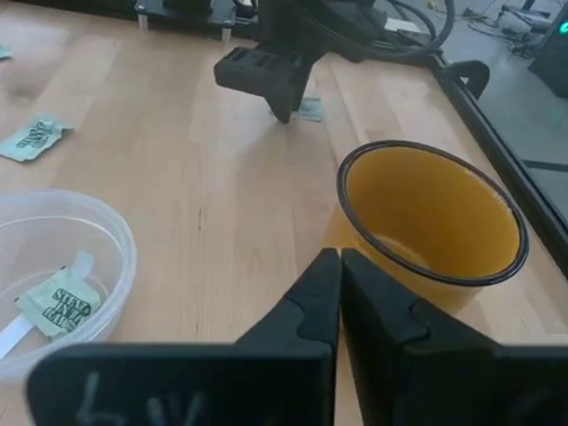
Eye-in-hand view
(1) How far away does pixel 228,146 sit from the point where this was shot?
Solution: 36.7 centimeters.
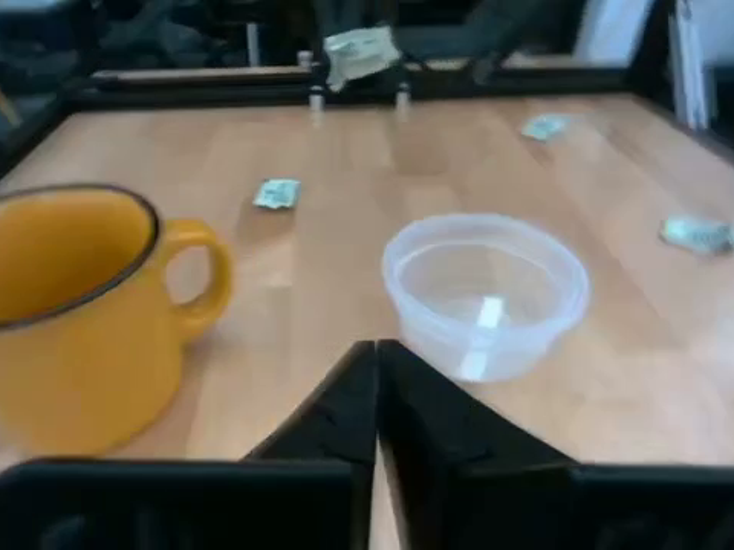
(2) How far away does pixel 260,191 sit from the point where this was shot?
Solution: 44.1 centimeters.
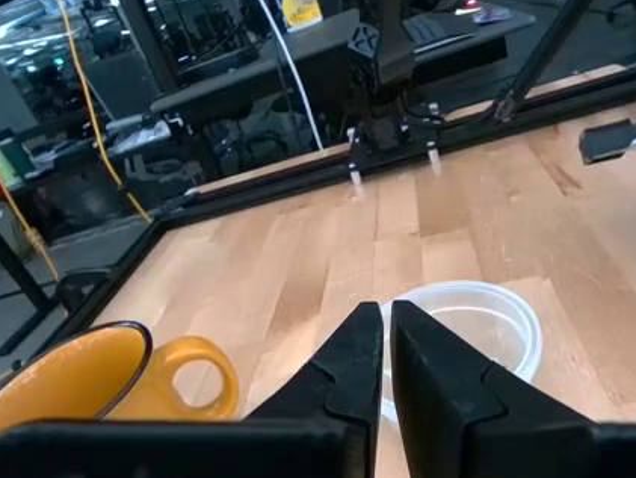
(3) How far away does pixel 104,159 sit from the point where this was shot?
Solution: 205.9 centimeters.
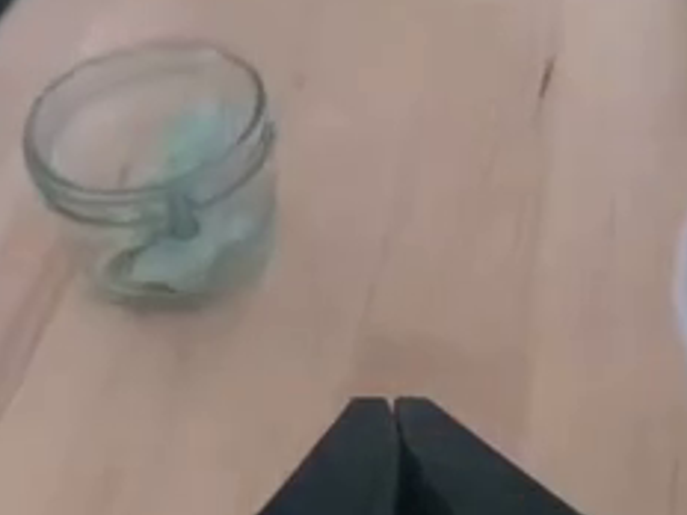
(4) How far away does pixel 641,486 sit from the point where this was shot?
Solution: 23.1 centimeters.
